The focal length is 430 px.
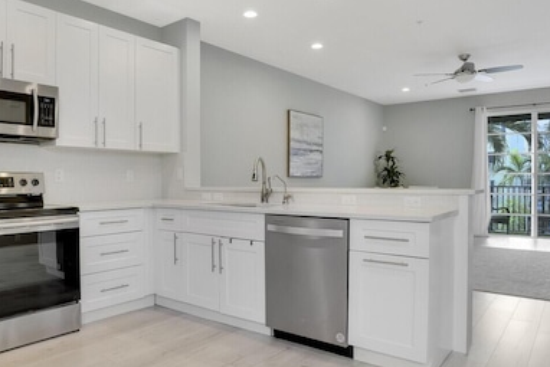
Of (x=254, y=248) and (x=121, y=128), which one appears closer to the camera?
(x=254, y=248)

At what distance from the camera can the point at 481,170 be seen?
8.64 metres

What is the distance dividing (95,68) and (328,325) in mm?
2787

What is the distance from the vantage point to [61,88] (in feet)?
11.0

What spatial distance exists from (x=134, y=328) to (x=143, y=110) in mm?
1959

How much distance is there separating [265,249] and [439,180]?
23.5ft

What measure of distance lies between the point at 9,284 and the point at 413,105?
861 cm

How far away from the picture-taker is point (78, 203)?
12.3ft

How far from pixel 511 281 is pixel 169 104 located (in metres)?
4.11

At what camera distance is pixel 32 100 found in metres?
3.15

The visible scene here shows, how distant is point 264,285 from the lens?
120 inches

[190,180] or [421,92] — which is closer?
[190,180]

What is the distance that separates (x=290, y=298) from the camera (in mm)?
2918

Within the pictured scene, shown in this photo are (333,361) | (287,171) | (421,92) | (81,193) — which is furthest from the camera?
(421,92)

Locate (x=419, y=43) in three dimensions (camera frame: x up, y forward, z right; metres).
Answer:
(1.69, 5.37, 1.73)

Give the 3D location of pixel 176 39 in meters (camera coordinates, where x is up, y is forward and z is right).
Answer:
(1.49, 4.39, -1.02)

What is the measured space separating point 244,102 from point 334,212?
3282 millimetres

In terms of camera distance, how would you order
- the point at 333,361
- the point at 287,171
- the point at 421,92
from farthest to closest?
the point at 421,92 → the point at 287,171 → the point at 333,361

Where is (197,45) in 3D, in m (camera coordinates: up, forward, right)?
(1.44, 4.46, -0.81)

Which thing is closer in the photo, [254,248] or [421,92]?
[254,248]

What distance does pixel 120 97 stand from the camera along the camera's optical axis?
379 cm

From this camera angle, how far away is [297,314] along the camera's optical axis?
9.50 feet

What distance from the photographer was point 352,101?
856cm
